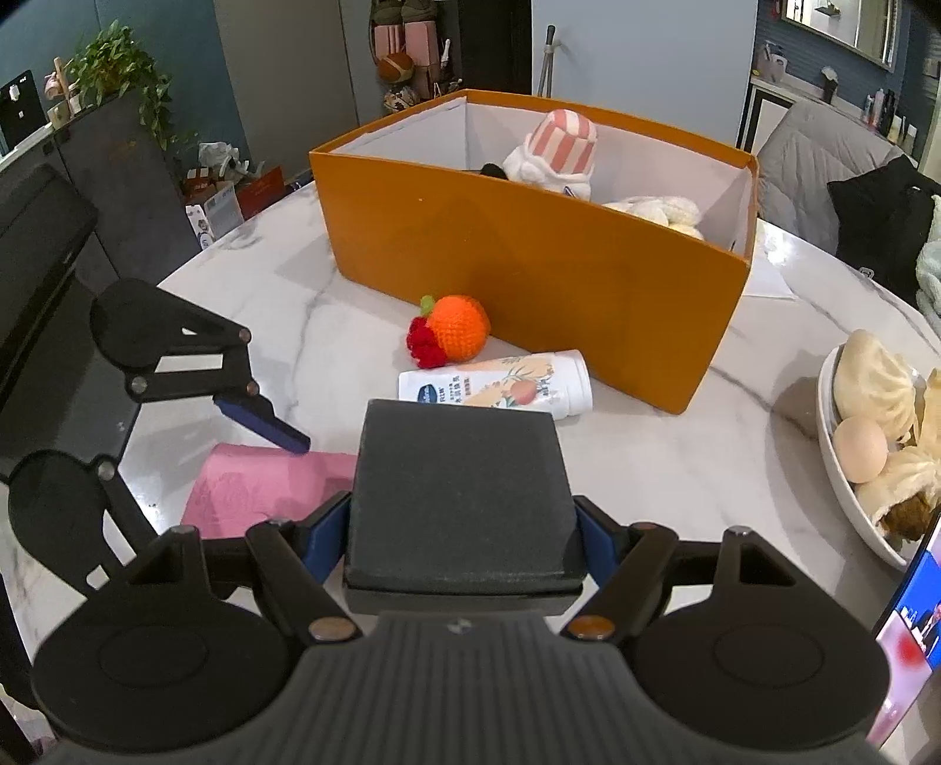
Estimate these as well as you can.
Would rotating the camera to the left push the white bowl @ (834, 471) further from the centre of view? yes
Which side, right or left, should the arm veer to avoid clipping the white bowl @ (834, 471)? left
